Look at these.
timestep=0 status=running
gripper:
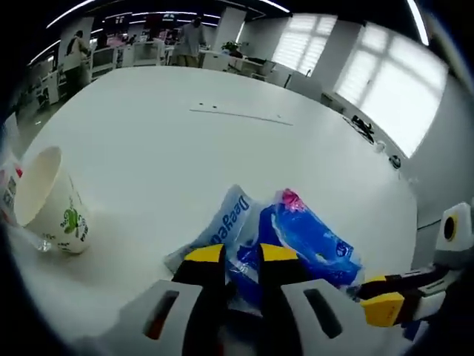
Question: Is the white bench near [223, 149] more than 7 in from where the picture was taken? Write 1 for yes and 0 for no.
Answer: 1

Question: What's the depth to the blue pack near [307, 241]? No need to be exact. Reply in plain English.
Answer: The camera is separated from the blue pack near [307, 241] by 5 in.

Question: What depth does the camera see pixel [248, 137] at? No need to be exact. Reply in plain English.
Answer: Measured from the camera, pixel [248, 137] is 12 in away.

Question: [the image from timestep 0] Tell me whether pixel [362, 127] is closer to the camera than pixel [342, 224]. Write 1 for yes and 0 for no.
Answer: 0

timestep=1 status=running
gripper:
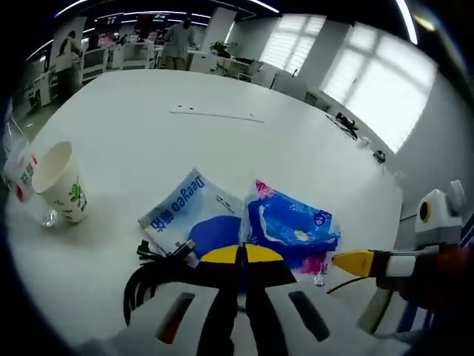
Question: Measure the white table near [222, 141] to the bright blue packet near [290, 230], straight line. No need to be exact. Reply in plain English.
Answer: From the white table near [222, 141] to the bright blue packet near [290, 230] it is 9 in.

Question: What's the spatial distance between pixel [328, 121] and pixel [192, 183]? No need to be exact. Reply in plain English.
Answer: The estimated distance from pixel [192, 183] to pixel [328, 121] is 47 in.

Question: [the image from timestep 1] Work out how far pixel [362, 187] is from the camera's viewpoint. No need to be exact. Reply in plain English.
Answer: The distance from the camera to pixel [362, 187] is 18 in.

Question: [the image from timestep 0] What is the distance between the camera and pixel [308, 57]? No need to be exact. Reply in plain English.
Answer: The depth of pixel [308, 57] is 100 in.

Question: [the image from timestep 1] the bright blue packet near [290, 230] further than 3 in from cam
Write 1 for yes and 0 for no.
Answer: 1

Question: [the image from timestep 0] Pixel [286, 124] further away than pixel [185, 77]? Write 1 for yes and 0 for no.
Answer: 0

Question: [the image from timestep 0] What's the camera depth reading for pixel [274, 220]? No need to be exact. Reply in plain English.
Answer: Measured from the camera, pixel [274, 220] is 5 in away.

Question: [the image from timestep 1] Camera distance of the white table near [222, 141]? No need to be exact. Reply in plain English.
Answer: The white table near [222, 141] sits 13 in from the camera.

